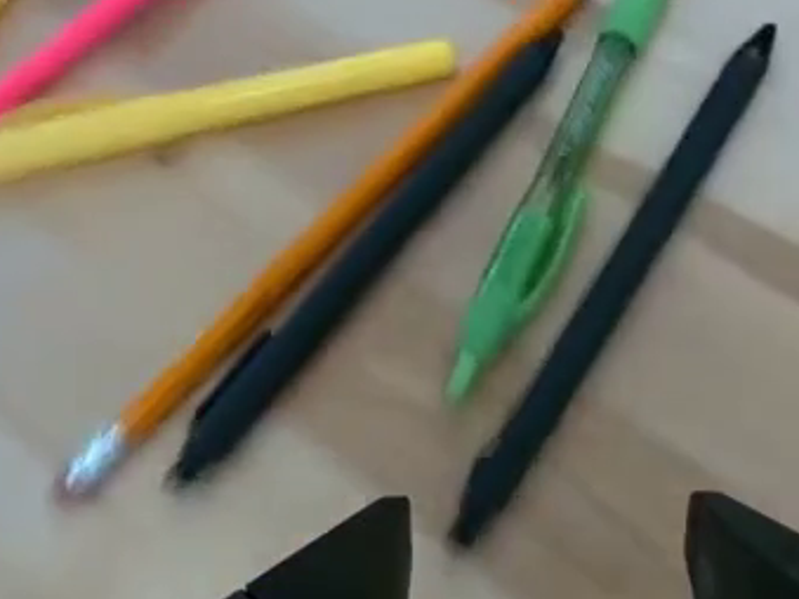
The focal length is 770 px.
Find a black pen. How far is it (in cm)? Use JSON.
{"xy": [503, 465], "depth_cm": 16.7}
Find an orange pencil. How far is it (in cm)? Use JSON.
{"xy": [126, 435], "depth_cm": 17.8}
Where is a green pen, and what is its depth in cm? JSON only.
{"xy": [533, 251], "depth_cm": 17.7}
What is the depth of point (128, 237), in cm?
19.7
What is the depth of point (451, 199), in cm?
18.8
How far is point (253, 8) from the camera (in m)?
0.21
